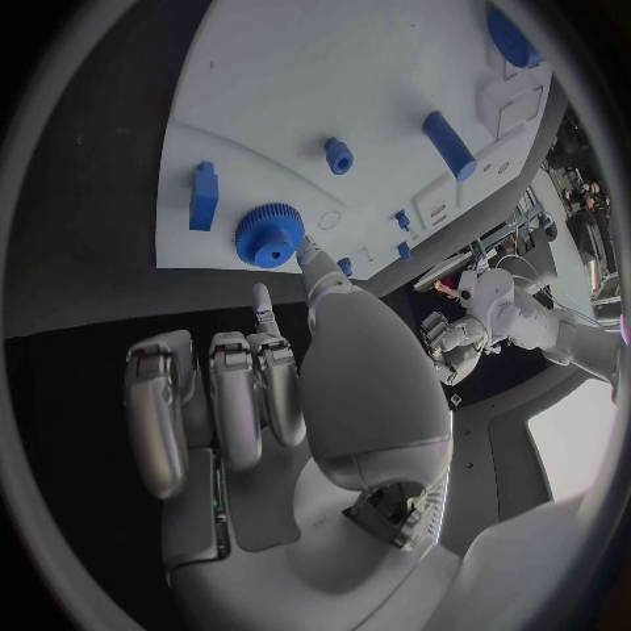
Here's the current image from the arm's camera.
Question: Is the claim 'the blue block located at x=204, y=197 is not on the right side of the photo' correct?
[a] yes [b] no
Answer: a

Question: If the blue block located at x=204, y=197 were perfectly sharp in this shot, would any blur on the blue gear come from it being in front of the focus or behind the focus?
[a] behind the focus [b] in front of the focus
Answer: a

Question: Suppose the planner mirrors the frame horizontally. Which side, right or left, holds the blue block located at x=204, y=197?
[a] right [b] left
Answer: a

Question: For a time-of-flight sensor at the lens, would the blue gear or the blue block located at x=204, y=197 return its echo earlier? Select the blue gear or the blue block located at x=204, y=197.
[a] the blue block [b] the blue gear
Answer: a

